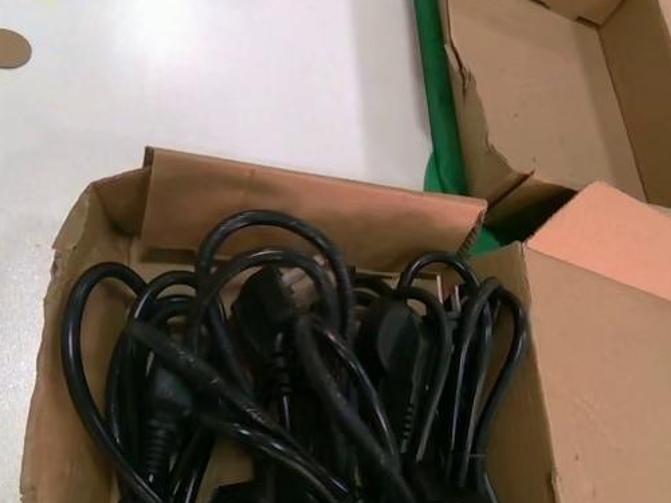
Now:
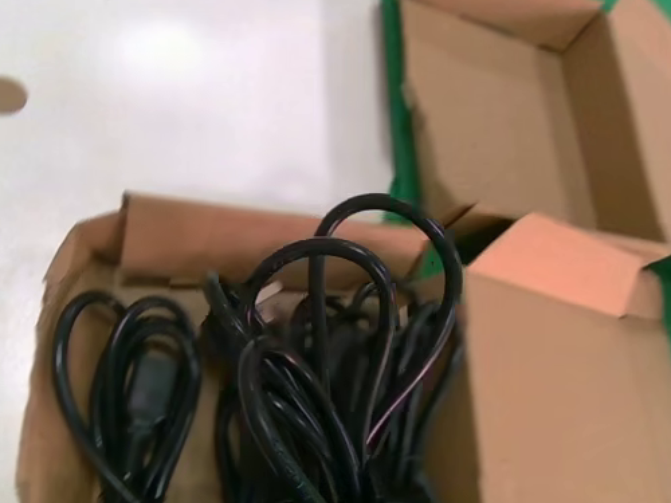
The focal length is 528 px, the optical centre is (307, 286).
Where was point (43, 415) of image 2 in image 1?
[52, 407]
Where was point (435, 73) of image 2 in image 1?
[471, 42]
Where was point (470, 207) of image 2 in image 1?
[527, 176]
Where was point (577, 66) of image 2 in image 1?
[618, 39]
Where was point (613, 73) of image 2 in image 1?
[661, 43]
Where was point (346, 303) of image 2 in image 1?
[393, 285]
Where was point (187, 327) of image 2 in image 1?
[215, 308]
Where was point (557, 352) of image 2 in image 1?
[619, 339]
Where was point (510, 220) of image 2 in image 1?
[572, 191]
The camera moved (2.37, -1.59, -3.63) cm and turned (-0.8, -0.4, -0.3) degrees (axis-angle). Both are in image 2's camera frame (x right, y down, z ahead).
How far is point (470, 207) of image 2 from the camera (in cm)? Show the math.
In image 1: (527, 176)
Lens distortion: small
With the camera's turn undone = (527, 176) rotated by (0.8, 0.4, 0.3) degrees = (533, 169)
Disparity in x = 533 - 470 = 63 px
Pixels from centre = 533 - 307 = 226 px
Depth = (focal length * move right - pixels from centre * move ahead) / disparity = (528 * 2.37 - 226 * (-3.63)) / 63 = (1251.36 - (-820.38)) / 63 = 2071.74 / 63 = 32.9 cm
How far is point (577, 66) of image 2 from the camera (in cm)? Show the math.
In image 1: (618, 39)
Lens distortion: small
With the camera's turn undone = (618, 39) rotated by (0.8, 0.4, 0.3) degrees = (626, 31)
Disparity in x = 626 - 577 = 49 px
Pixels from centre = 626 - 307 = 319 px
Depth = (focal length * move right - pixels from centre * move ahead) / disparity = (528 * 2.37 - 319 * (-3.63)) / 49 = (1251.36 - (-1157.97)) / 49 = 2409.33 / 49 = 49.2 cm
